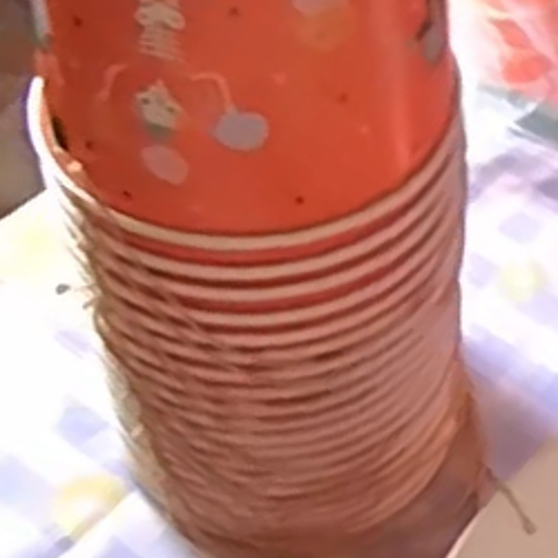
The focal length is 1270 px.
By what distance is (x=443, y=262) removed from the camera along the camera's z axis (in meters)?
0.51

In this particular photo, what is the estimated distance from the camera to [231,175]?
0.43 m

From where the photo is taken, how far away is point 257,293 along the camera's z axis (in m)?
0.46

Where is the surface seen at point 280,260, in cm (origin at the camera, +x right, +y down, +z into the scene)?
(0.1, -0.7, 45.5)

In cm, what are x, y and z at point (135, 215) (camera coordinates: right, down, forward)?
(-4.9, -2.2, 44.3)

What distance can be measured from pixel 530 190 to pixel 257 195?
0.33m

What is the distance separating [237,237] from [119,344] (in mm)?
84

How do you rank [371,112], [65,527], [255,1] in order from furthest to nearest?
[65,527]
[371,112]
[255,1]

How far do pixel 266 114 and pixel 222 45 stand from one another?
1.19 inches

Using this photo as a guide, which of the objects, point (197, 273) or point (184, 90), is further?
point (197, 273)

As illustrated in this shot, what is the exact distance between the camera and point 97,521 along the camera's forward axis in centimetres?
59.9

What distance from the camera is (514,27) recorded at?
27.98 inches

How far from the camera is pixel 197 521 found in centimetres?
57.8

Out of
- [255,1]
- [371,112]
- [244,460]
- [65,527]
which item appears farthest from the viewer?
[65,527]

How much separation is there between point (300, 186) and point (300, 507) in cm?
18.1

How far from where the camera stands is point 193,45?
39.1 cm

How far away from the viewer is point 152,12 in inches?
15.26

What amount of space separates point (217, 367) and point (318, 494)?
97 mm

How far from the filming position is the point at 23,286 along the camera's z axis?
71.1 centimetres

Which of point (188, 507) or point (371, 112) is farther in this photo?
point (188, 507)

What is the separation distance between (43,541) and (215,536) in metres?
0.08

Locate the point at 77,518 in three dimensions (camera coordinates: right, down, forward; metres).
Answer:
(-0.093, 0.111, 0.602)

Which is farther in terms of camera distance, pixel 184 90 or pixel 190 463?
pixel 190 463
